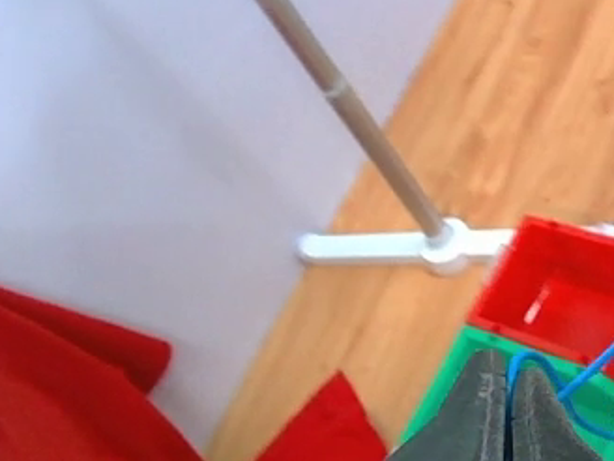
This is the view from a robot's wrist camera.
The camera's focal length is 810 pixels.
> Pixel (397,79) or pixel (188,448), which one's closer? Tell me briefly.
Should be pixel (188,448).
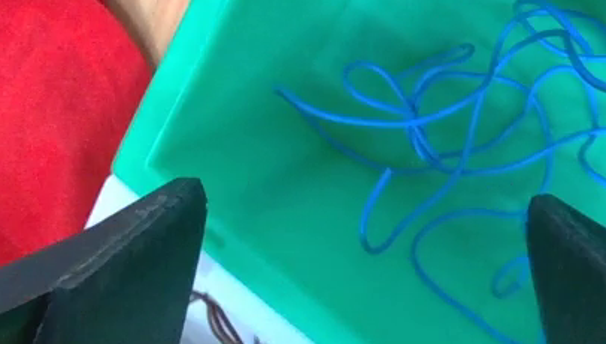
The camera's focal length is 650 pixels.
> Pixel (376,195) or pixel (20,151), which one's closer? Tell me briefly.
Should be pixel (376,195).
